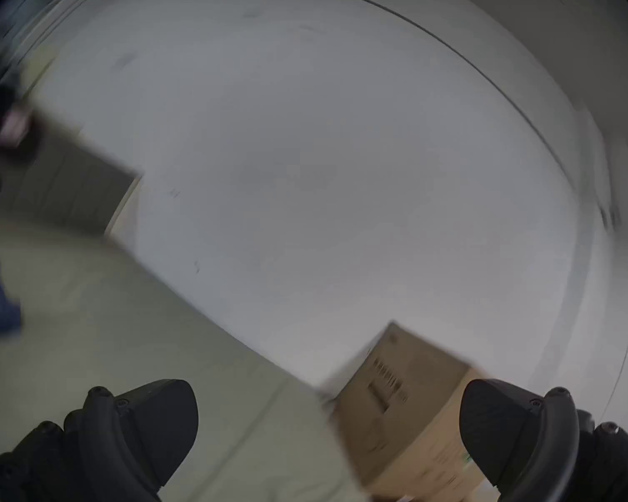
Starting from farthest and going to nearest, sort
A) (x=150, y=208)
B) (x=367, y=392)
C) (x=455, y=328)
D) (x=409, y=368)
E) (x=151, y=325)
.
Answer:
1. (x=455, y=328)
2. (x=150, y=208)
3. (x=367, y=392)
4. (x=409, y=368)
5. (x=151, y=325)

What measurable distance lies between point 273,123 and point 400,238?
0.873 m

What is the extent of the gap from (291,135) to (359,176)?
40.2 cm

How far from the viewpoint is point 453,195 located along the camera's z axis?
46.19 inches

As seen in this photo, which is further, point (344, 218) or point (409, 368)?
point (344, 218)

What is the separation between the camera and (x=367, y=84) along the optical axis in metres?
1.178

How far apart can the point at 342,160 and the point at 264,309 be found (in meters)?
0.809

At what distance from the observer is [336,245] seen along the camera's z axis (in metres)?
1.091

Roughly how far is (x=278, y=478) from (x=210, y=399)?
26.7 cm

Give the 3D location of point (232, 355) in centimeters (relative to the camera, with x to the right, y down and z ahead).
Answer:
(-32.1, 40.0, 82.6)

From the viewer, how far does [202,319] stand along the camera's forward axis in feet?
3.069

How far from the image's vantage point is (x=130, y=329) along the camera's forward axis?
50.5cm

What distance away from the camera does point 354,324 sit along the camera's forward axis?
1072 millimetres

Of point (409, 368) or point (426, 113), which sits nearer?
point (409, 368)

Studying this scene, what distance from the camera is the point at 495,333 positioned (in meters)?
1.126

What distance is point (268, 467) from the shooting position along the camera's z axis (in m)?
0.385

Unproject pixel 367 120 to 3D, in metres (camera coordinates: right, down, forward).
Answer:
(0.280, -0.717, 1.157)

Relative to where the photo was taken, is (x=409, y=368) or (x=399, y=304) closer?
(x=409, y=368)

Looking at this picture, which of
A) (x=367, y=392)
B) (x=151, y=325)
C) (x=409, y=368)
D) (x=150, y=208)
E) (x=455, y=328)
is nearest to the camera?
(x=151, y=325)

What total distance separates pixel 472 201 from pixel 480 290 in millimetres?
533

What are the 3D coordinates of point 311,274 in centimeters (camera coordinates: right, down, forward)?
(-1.4, 10.4, 106.8)

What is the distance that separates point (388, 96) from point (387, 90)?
0.050m

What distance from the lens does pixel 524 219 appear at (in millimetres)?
1222
